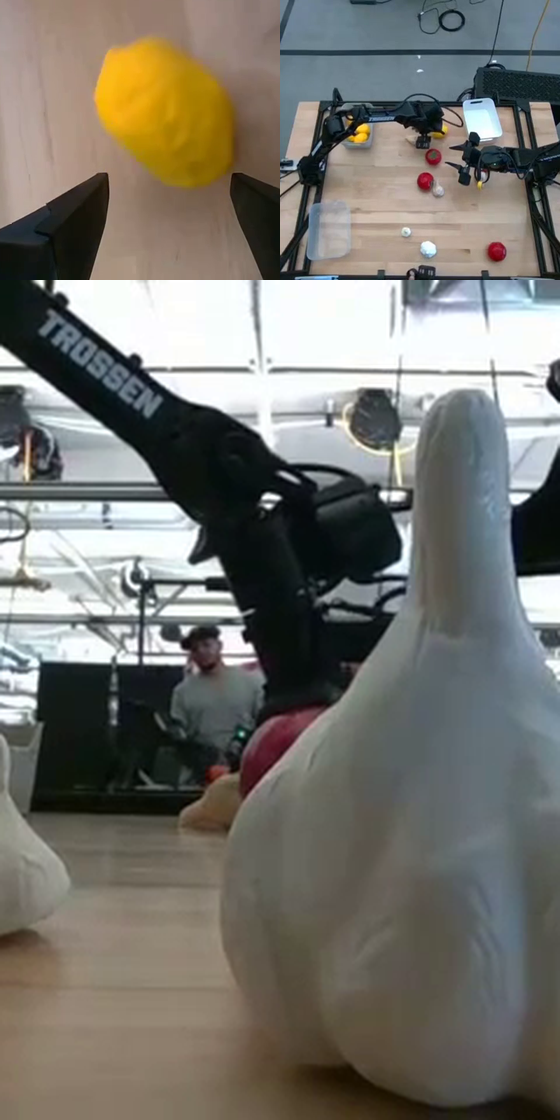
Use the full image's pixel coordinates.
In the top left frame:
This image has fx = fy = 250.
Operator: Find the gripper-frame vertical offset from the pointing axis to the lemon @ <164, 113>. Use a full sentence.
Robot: Measured in the wrist cam image, the lemon @ <164, 113>'s vertical distance from the end effector's aim line is 3.5 centimeters up.
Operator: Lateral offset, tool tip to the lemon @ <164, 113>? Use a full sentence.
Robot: Lining my fingers up with the lemon @ <164, 113> takes a sideways move of 0.5 centimeters to the left.
